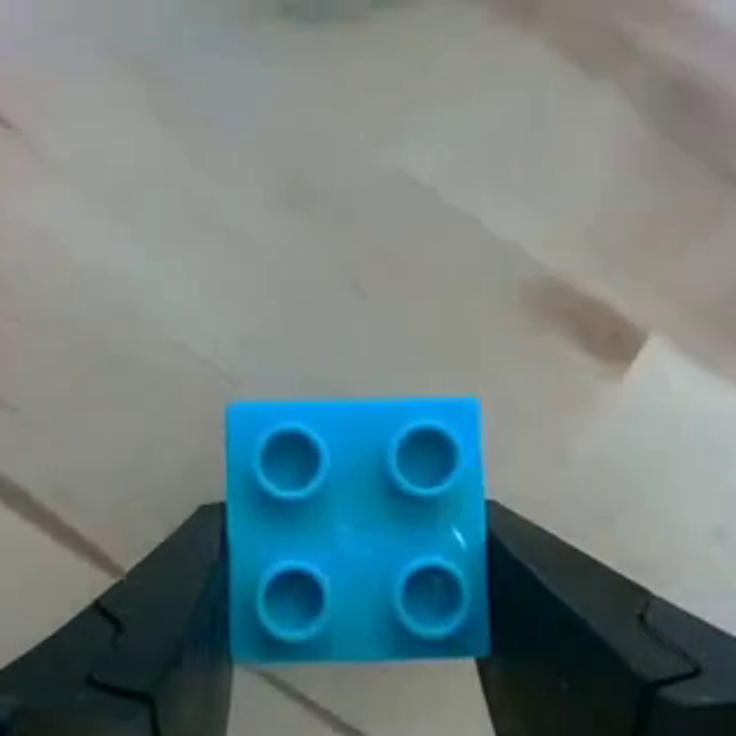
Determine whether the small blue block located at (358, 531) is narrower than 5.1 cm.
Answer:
yes
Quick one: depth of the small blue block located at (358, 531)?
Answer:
Maybe 0.092 m.
